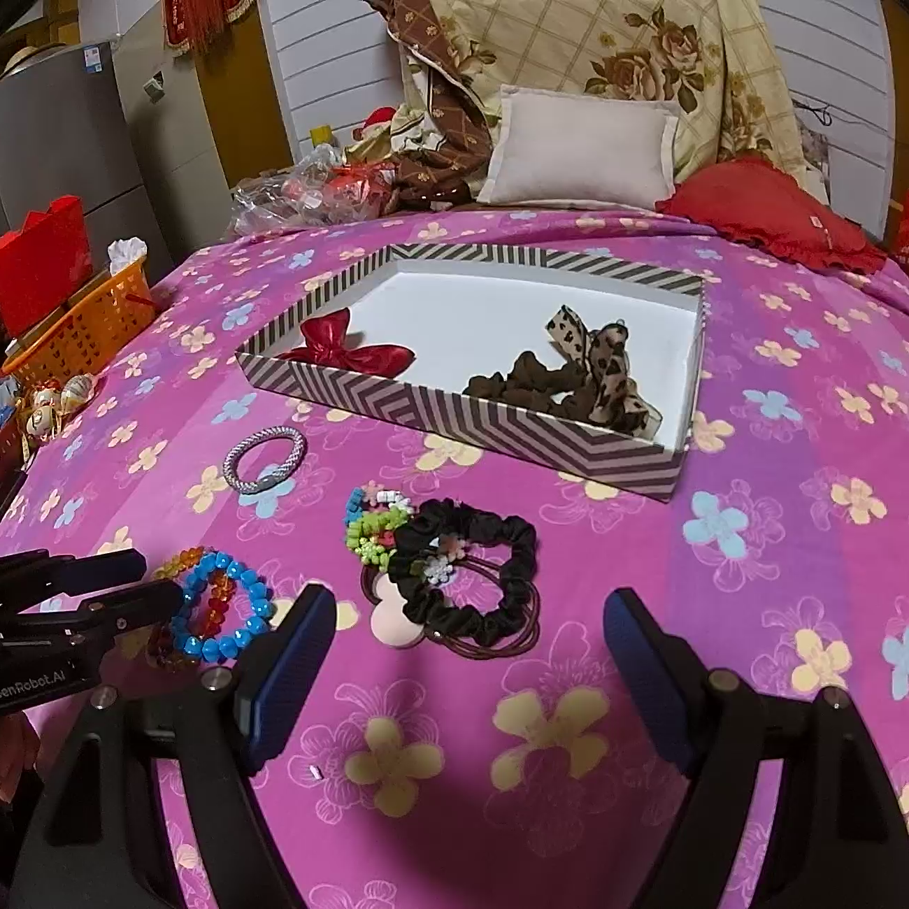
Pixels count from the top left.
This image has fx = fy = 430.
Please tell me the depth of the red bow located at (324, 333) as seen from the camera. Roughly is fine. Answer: around 32 cm
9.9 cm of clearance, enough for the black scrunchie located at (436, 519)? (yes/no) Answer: yes
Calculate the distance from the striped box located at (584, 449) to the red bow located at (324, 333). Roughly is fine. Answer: around 23 cm
